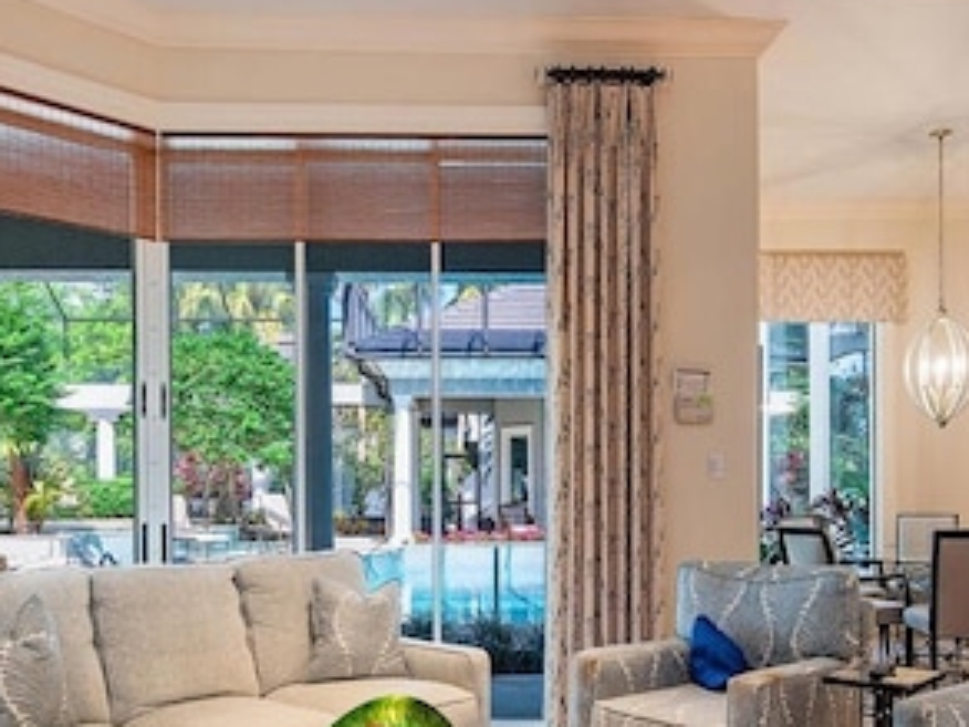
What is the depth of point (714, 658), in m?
3.787
